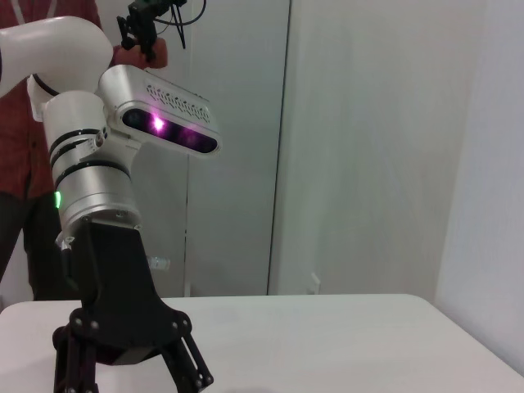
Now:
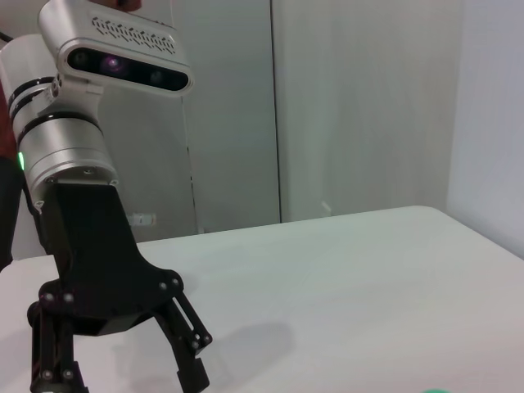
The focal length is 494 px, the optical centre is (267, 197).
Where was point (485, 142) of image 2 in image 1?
[477, 242]
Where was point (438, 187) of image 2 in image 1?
[427, 276]
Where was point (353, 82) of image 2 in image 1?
[355, 164]
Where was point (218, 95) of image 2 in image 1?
[225, 156]
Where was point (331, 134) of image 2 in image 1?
[328, 209]
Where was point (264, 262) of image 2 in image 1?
[253, 328]
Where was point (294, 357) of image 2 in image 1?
out of view
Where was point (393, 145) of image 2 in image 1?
[388, 229]
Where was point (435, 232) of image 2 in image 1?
[422, 321]
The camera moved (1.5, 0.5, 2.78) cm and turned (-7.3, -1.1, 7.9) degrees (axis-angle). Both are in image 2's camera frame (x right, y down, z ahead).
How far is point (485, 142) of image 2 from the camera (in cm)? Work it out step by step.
Match in image 1: (477, 242)
Lens distortion: small
Without the rotation = (477, 242) rotated by (7.3, 1.1, -7.9) degrees = (488, 149)
Shift in y = 149 - 142 = 7 px, too small to triangulate
Depth ≈ 62.1 cm
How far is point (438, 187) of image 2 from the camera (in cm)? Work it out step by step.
Match in image 1: (427, 276)
Lens distortion: small
Without the rotation = (427, 276) rotated by (7.3, 1.1, -7.9) degrees = (441, 190)
Shift in x = 441 - 438 = 3 px, too small to triangulate
Depth ≈ 96.2 cm
